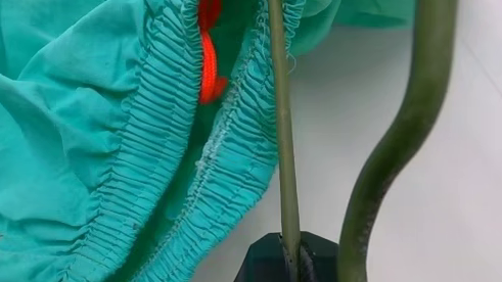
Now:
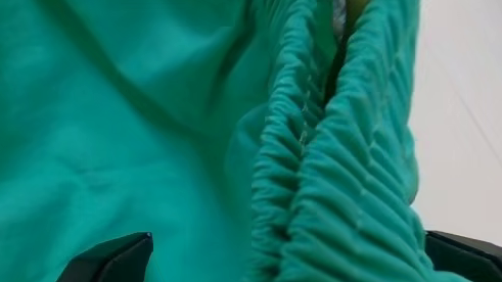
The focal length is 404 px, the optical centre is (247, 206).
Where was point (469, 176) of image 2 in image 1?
out of view
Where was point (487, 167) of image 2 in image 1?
out of view
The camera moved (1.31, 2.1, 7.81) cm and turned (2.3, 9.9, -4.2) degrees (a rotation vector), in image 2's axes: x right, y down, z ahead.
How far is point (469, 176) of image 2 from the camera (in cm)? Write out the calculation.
Match in image 1: out of view, so can't triangulate
Estimated depth ≈ 23.2 cm
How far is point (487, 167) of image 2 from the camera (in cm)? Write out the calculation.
Match in image 1: out of view, so can't triangulate
Estimated depth ≈ 24.5 cm
